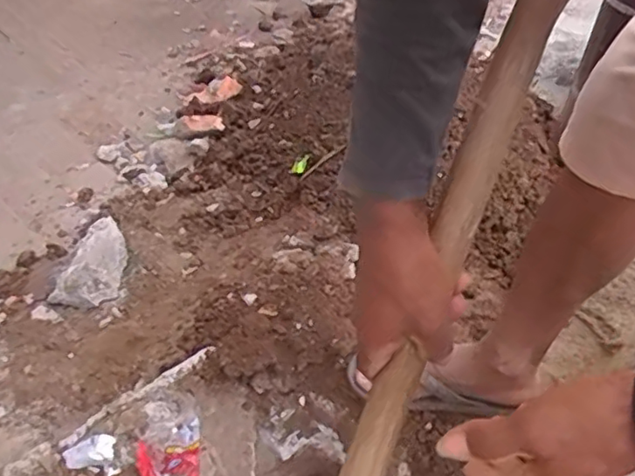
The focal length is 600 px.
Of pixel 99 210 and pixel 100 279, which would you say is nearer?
pixel 100 279

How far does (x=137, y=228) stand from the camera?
3.388ft

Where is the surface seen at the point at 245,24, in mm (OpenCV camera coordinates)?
(-218, -643, 1805)

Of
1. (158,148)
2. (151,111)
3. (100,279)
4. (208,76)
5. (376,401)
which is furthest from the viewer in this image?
(208,76)

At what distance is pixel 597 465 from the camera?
311mm

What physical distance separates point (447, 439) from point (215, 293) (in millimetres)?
580

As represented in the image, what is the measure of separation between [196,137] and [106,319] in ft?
1.536

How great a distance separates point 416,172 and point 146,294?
2.135 feet

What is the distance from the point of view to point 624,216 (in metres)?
0.599

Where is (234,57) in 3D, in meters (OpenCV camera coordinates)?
(-0.227, -0.496, 1.642)

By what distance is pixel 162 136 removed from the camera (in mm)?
1281

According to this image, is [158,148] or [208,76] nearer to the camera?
[158,148]

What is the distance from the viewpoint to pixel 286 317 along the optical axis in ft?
2.707

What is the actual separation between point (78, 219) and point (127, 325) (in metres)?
0.304

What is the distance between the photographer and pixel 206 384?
0.769 metres

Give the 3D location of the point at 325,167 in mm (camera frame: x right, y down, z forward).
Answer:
(13, -120, 1009)

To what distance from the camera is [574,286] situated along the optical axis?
0.644 m

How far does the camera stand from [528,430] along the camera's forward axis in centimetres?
32.5

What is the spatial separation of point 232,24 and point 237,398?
4.346 feet

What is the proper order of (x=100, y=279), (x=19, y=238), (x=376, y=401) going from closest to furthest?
(x=376, y=401), (x=100, y=279), (x=19, y=238)

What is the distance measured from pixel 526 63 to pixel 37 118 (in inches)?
47.41

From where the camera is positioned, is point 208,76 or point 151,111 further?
point 208,76

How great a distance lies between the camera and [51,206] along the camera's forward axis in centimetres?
111.5
